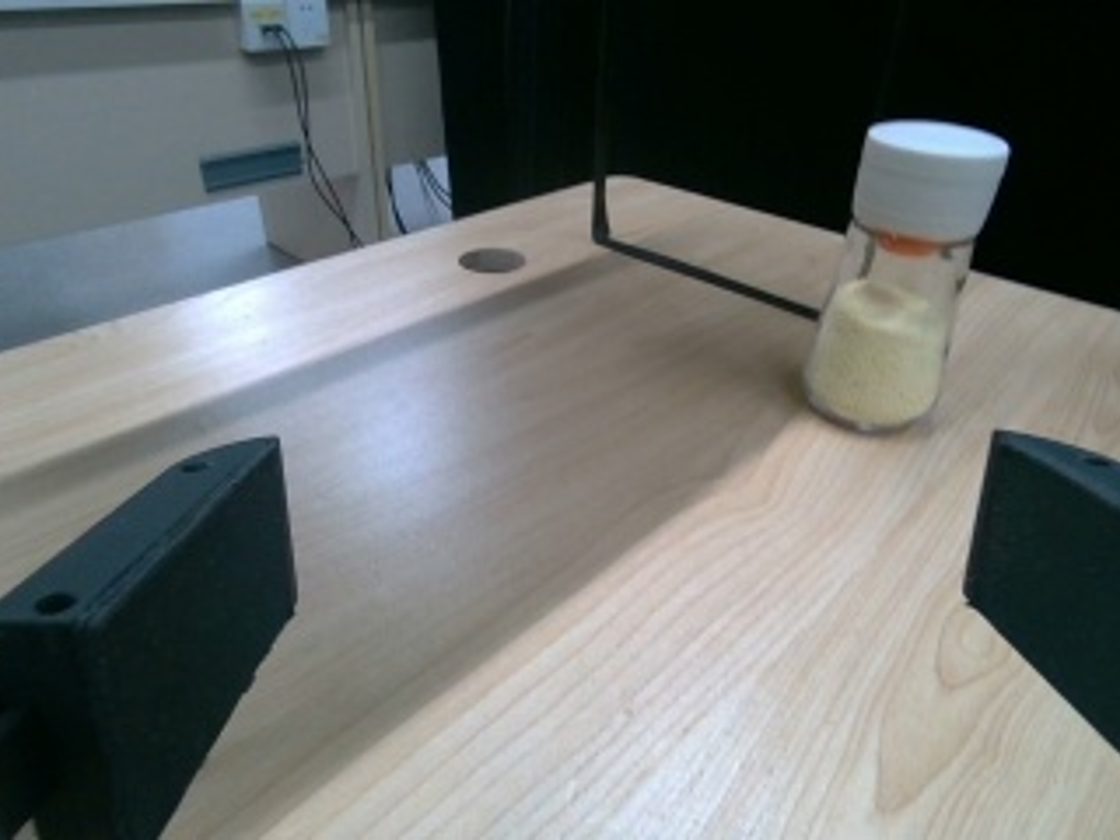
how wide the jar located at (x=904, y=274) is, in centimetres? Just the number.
5.1
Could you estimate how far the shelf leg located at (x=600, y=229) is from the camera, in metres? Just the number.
0.584
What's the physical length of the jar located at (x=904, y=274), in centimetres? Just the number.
13.7
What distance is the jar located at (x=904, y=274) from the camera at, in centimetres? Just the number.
32.0
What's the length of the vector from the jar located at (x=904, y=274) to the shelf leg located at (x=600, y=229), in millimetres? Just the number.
299
